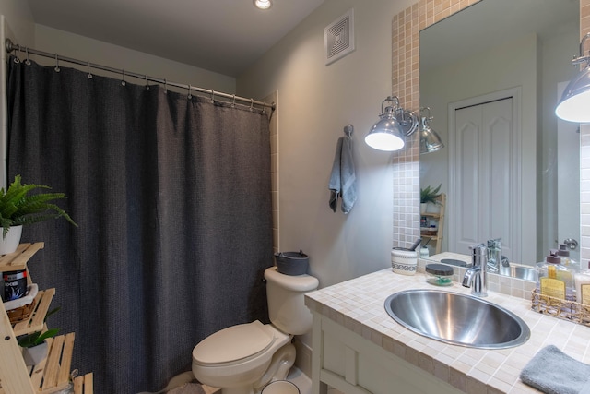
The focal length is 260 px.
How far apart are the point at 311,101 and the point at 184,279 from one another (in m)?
1.40

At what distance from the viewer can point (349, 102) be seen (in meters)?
1.41

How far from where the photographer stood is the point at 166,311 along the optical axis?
1.56m

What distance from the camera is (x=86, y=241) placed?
1376mm

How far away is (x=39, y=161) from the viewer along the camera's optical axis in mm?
1269

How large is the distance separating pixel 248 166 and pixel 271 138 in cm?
33

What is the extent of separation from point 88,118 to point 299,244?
1443 millimetres

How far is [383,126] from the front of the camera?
3.47ft

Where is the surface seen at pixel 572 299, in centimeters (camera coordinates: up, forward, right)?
(-29, 72, 78)

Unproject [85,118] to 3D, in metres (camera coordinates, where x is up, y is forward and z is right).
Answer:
(0.42, 1.39, -1.13)

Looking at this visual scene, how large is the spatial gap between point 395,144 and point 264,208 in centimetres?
112

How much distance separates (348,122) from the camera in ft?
4.66

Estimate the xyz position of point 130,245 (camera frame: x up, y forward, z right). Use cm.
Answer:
(-29, 152, -97)

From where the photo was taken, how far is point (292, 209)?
187 centimetres

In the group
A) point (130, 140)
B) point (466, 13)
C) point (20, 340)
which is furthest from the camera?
point (130, 140)

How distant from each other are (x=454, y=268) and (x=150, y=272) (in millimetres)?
1598

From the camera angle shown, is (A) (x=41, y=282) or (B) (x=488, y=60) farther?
(A) (x=41, y=282)

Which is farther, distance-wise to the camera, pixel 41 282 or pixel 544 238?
pixel 41 282

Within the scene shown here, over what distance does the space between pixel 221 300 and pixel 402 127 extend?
1.54 metres

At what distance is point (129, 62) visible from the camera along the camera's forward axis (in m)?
2.01

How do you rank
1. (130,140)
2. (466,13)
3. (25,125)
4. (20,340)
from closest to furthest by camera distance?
(20,340) → (466,13) → (25,125) → (130,140)

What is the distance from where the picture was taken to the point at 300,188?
1.78 m

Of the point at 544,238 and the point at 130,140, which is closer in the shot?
the point at 544,238
